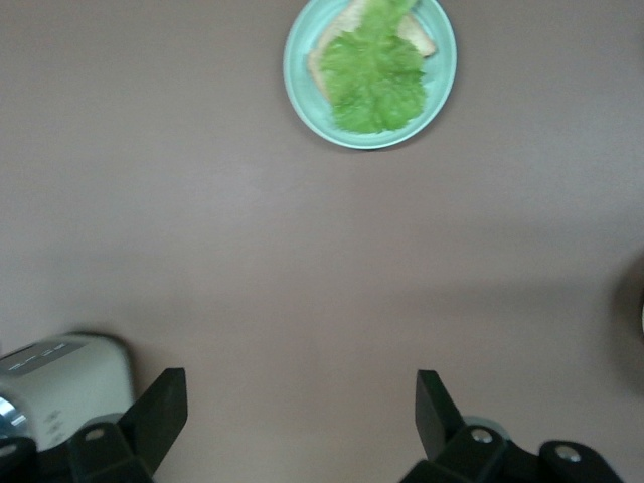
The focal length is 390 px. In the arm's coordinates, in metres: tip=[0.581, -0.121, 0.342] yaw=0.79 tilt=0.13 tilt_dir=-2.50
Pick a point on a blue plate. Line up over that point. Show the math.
Blue plate: at (316, 15)
Spot straight below the gripper: (352, 275)
Error right in the picture ≈ -0.035 m
Error up in the picture ≈ 0.316 m
Picture right, in the arm's axes = (cos(yaw), sin(yaw)) = (cos(0.79), sin(0.79)) = (0.704, 0.710)
Picture up, in the arm's axes = (-sin(yaw), cos(yaw)) = (-0.710, 0.704)
Move = error right · picture right + error up · picture up = -0.035 · (0.704, 0.710) + 0.316 · (-0.710, 0.704) = (-0.249, 0.198) m
Goal = tip + move = (0.581, -0.121) + (-0.249, 0.198) = (0.332, 0.077) m
Length of the move = √((-0.249)² + 0.198²) = 0.318 m
Lined up already (within 0.02 m)? 0.318 ≥ 0.02, so no
